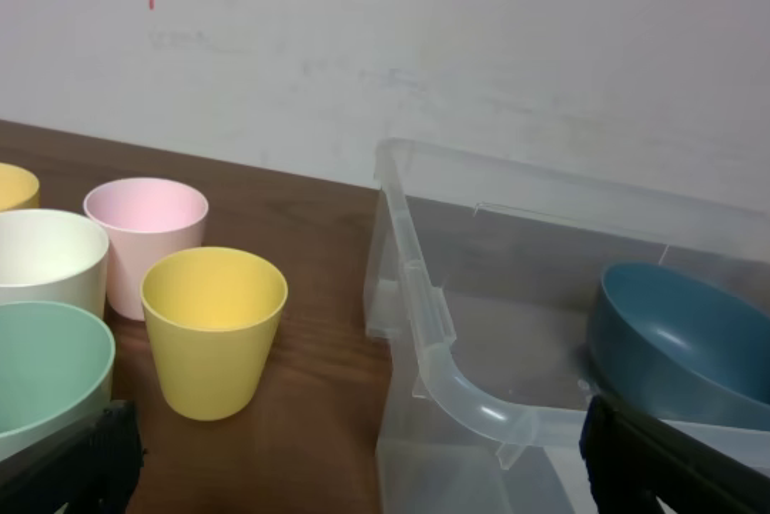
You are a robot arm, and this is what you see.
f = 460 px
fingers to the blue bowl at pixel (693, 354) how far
around 430 millimetres

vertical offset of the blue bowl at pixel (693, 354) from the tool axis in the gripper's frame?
down 180 millimetres

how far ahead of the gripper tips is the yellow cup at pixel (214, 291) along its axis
around 182 millimetres

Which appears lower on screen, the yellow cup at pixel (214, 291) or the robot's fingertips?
the robot's fingertips

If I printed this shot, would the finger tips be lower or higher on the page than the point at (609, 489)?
higher

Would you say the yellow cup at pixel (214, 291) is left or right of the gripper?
left

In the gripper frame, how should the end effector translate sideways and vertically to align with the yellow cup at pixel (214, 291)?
left 87 millimetres, then down 76 millimetres

